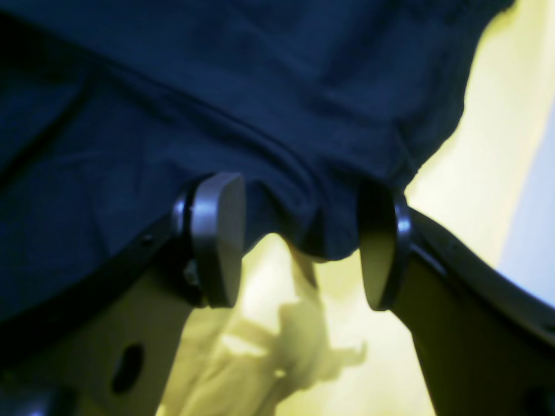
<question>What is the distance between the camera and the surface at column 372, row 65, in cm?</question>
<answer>The camera is 20.1 centimetres from the surface at column 372, row 65.</answer>
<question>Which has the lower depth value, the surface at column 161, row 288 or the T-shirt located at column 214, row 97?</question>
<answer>The surface at column 161, row 288, by the look of it.</answer>
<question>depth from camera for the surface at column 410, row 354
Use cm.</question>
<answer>Maybe 22.9 centimetres.</answer>
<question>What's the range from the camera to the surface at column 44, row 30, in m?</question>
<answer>Depth: 0.135 metres.</answer>
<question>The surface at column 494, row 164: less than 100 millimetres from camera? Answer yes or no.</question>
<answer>No.</answer>
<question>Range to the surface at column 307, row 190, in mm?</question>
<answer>176 millimetres from the camera.</answer>
